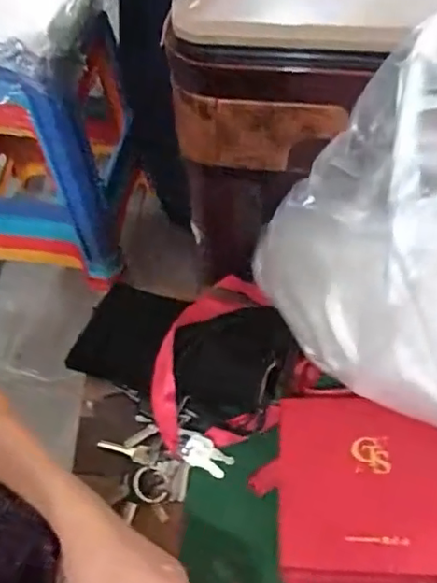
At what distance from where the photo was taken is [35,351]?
1267mm

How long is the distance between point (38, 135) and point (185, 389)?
0.58 metres

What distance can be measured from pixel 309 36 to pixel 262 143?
0.287 ft

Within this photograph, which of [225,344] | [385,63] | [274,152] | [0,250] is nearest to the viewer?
[385,63]

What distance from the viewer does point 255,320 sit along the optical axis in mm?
533

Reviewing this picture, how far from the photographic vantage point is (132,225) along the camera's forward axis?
1.39m

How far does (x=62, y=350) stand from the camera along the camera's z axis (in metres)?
1.26

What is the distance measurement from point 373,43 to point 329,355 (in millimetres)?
227

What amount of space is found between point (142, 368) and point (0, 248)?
2.351 feet

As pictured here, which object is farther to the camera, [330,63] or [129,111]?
[129,111]

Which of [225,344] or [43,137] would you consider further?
[43,137]

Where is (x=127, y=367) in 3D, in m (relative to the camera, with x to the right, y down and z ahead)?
(-0.087, 0.073, 0.541)

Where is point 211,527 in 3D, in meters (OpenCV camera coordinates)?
(-0.006, 0.196, 0.466)

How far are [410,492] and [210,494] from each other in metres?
0.16

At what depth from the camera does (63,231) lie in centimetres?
106.3

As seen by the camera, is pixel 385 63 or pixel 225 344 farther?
pixel 225 344

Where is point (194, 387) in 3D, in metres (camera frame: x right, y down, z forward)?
(-0.022, 0.087, 0.515)

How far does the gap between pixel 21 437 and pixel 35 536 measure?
0.548 feet

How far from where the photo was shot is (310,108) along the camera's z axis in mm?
443

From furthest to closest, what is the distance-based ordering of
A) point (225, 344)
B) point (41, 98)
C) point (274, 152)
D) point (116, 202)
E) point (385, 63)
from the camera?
point (116, 202), point (41, 98), point (225, 344), point (274, 152), point (385, 63)

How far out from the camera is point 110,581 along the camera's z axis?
0.35 metres

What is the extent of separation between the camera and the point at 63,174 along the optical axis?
3.176 ft

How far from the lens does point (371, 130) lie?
0.41 m
